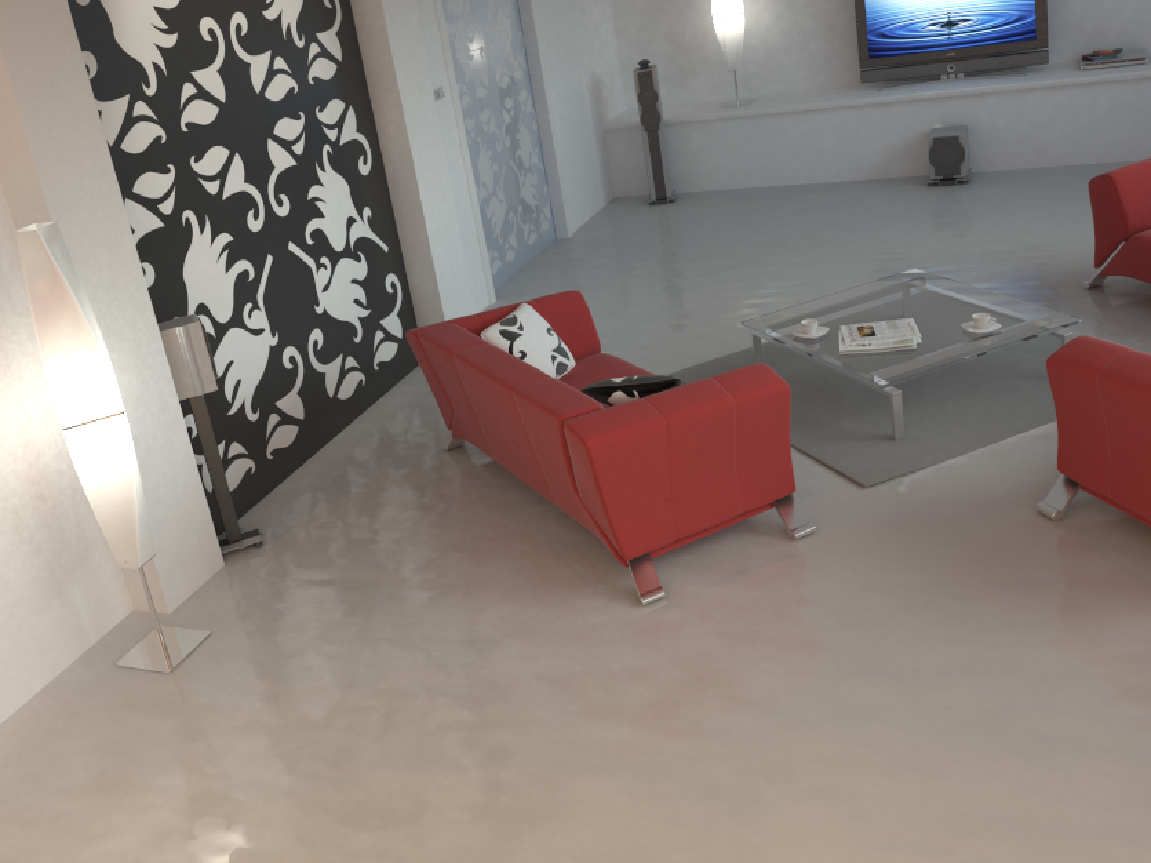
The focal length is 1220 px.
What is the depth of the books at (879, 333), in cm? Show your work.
Edges: (839, 340), (920, 332)
Actual span ≈ 38.9 cm
Span in pixels = √((920 − 839)² + (340 − 332)²) = 81 px
Depth = focal length × actual span ÷ span in pixels = 1220 × 38.9 ÷ 81 = 585.9 cm
